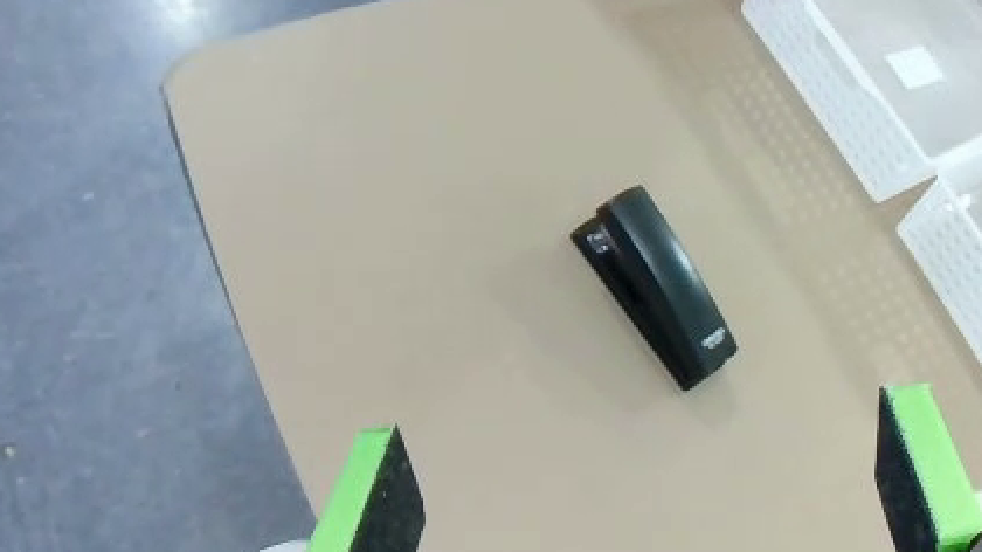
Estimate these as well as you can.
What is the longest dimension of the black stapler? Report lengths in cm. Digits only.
11.1
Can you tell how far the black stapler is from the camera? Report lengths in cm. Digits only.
46.9
